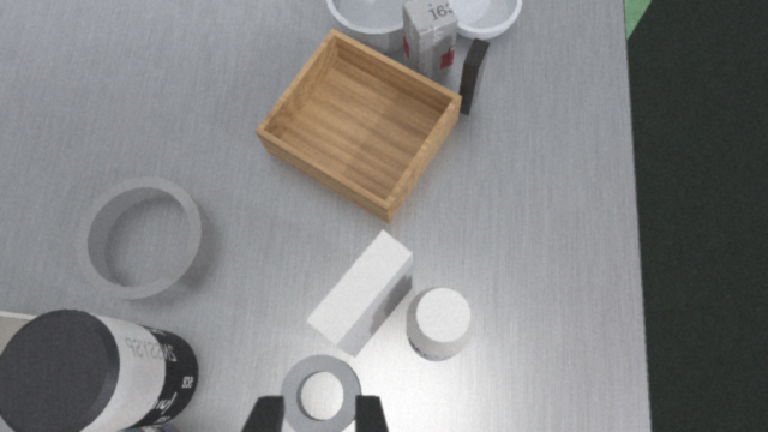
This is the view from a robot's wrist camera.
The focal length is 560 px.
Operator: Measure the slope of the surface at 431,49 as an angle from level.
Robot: Around 90°
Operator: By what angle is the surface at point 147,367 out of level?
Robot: Around 90°
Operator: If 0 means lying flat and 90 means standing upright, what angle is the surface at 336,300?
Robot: Around 0°
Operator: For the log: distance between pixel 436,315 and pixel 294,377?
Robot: Around 12.5 centimetres
